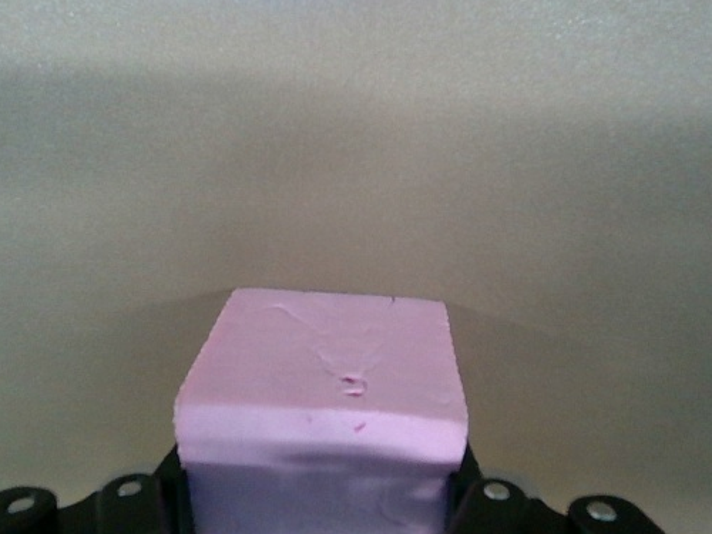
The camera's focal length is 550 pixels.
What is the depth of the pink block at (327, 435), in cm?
11.8
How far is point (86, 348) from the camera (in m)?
0.174
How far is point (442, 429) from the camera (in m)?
0.118
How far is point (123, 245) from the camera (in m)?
0.161
